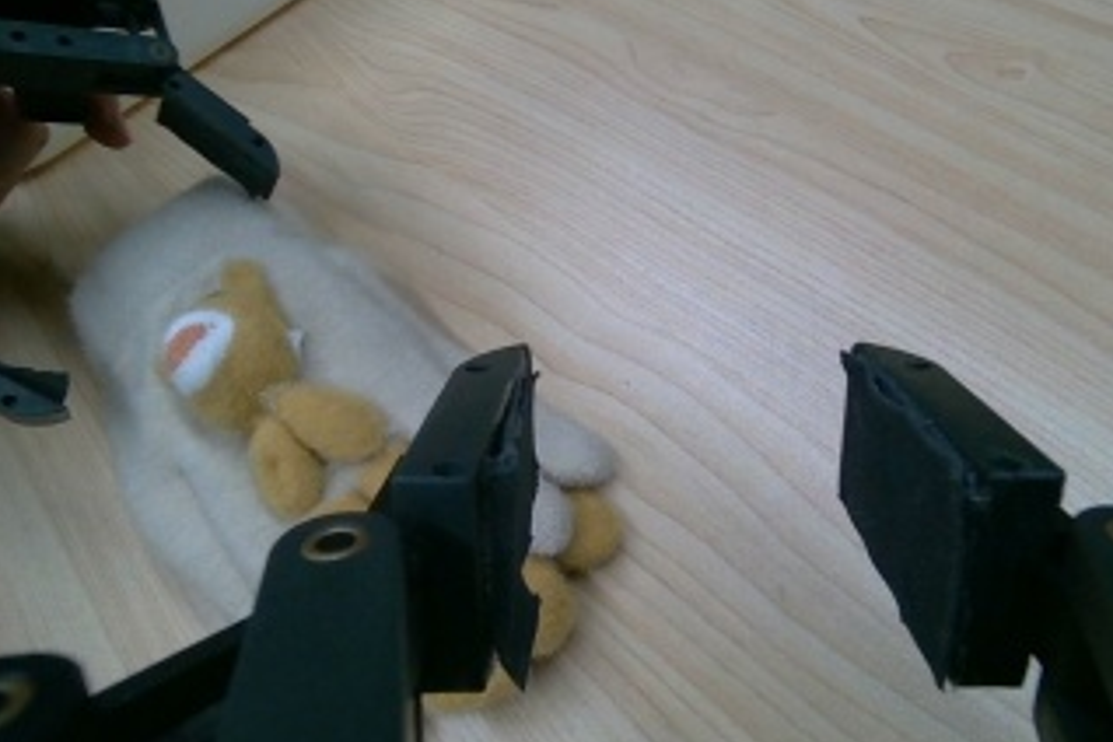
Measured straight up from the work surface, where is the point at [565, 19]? approximately 0.0 centimetres
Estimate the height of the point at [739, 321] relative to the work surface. approximately 0.0 centimetres
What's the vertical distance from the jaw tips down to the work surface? approximately 10.1 centimetres
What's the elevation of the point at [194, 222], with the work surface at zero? approximately 4.3 centimetres
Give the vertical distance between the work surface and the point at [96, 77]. approximately 8.2 centimetres
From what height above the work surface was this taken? approximately 20.1 centimetres
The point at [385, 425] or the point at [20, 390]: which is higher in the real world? the point at [20, 390]
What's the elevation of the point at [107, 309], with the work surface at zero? approximately 3.6 centimetres
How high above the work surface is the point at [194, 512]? approximately 2.9 centimetres
